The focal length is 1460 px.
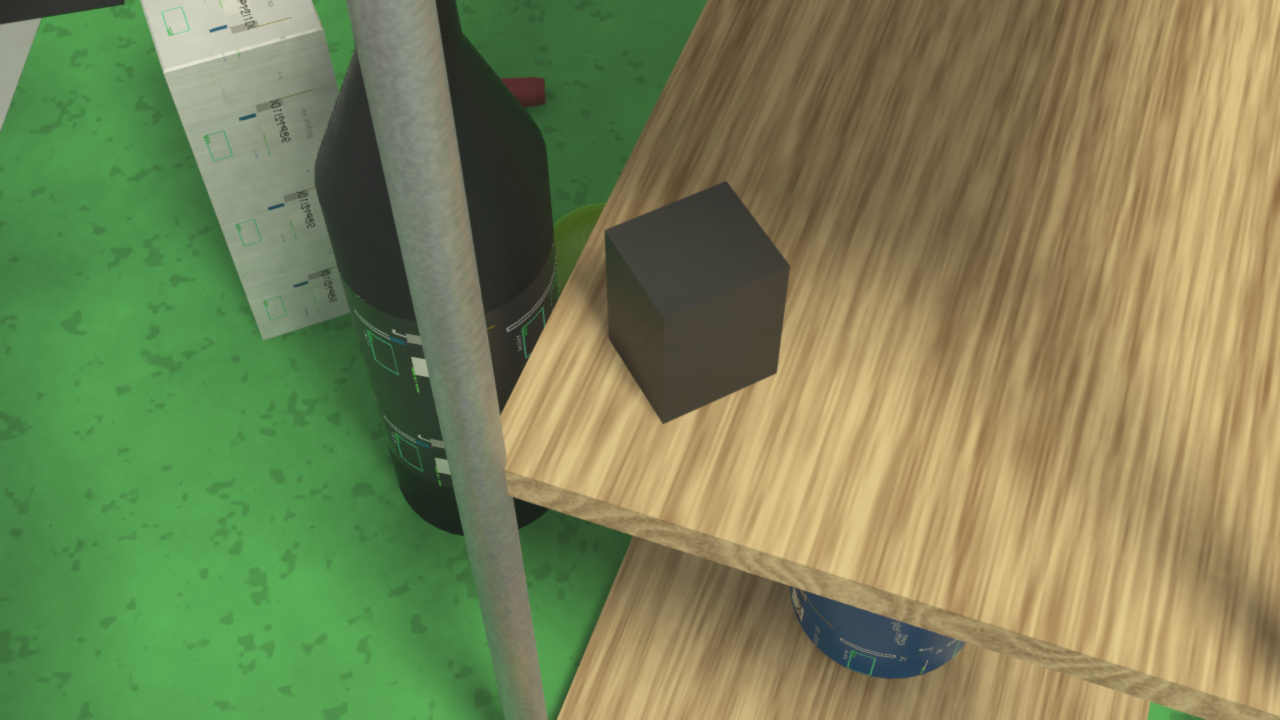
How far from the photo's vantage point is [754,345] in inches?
13.97

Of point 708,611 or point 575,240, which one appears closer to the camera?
point 708,611

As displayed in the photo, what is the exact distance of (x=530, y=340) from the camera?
51.5 centimetres

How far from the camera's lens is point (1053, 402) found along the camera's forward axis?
365 mm

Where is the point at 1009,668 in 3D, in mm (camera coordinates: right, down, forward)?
(141, 118, 558)

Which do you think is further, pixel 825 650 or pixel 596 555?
pixel 596 555

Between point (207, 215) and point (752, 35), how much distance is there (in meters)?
0.362

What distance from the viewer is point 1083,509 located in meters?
0.348

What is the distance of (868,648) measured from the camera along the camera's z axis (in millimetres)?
533

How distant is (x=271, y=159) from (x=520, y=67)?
21.6 cm

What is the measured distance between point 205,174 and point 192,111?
3.4cm

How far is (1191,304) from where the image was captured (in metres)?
0.383

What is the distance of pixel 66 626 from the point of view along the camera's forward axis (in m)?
0.584

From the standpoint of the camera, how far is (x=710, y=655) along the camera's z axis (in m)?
0.562

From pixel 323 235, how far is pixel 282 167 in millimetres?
47

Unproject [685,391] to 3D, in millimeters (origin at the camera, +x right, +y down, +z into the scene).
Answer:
(11, 8, 355)

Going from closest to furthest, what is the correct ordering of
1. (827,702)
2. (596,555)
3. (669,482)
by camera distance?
1. (669,482)
2. (827,702)
3. (596,555)
